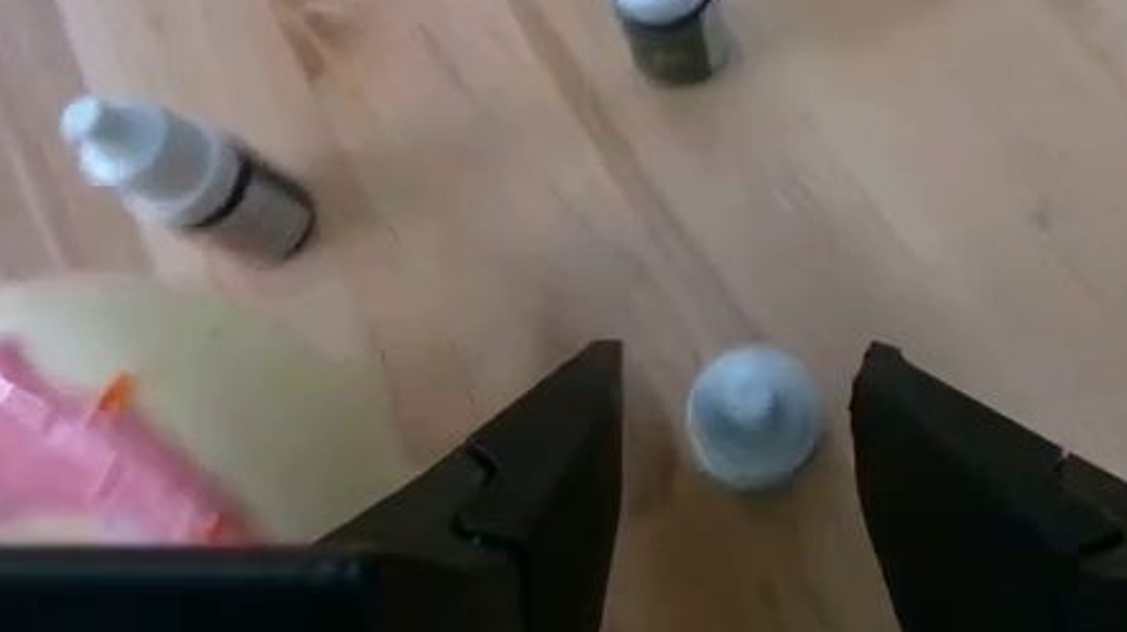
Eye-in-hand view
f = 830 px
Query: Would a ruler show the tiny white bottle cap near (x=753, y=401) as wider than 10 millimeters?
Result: Yes
